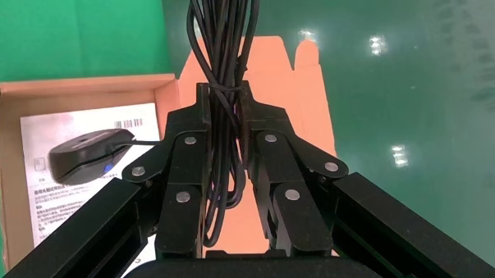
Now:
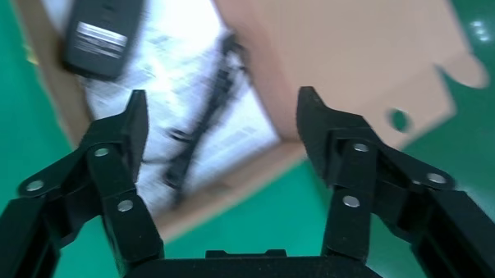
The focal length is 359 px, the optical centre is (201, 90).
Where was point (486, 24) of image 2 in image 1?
hidden
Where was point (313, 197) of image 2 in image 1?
out of view
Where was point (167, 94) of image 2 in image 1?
hidden
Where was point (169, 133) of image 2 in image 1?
hidden
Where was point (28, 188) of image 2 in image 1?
on the gripper
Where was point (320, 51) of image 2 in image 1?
[238, 216]
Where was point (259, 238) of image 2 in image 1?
out of view
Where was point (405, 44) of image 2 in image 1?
hidden
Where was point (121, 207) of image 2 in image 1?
on the gripper
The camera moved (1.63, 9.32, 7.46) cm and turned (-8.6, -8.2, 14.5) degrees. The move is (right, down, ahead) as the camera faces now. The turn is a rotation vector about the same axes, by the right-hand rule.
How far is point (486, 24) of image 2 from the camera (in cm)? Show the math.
Same point in image 1: hidden, so can't triangulate
Depth ≈ 50.6 cm
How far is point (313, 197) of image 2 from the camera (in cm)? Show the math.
Same point in image 1: out of view, so can't triangulate
Depth ≈ 37.0 cm
